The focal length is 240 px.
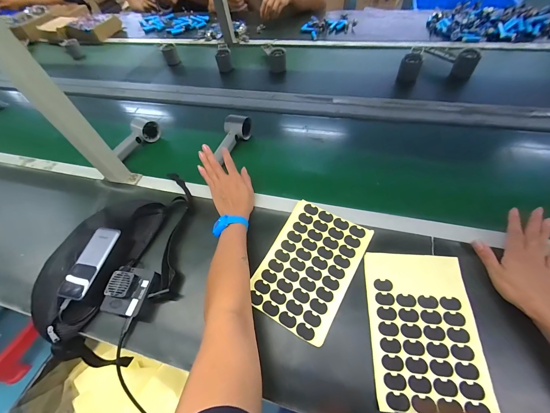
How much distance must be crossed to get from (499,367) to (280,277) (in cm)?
33.2

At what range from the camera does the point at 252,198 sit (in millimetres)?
498

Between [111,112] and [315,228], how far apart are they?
2.713 ft

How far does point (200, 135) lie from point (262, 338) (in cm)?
60.6

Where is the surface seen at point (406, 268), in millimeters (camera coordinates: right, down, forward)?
(223, 105, 410)

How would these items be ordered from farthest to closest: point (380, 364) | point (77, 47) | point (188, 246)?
1. point (77, 47)
2. point (188, 246)
3. point (380, 364)

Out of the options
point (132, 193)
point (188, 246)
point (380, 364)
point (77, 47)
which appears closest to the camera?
point (380, 364)

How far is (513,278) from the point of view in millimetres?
357

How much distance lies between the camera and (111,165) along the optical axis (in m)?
0.547

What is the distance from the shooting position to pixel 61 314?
0.405m

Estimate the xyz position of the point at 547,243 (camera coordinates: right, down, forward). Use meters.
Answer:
(0.407, 0.056, 0.362)

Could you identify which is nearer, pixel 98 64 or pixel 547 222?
pixel 547 222

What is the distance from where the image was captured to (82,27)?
109.4 cm

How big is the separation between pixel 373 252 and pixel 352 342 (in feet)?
0.504

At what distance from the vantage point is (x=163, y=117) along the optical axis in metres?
0.754

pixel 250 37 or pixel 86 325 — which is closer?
pixel 86 325

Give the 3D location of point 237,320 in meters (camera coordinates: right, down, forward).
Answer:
(-0.042, 0.128, 0.273)

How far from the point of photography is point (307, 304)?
0.401 m

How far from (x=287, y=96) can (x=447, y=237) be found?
0.548 meters

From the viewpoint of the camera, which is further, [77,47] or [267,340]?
[77,47]

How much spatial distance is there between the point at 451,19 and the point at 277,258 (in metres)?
1.046

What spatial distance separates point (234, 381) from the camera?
212 mm

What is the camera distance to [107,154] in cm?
53.3
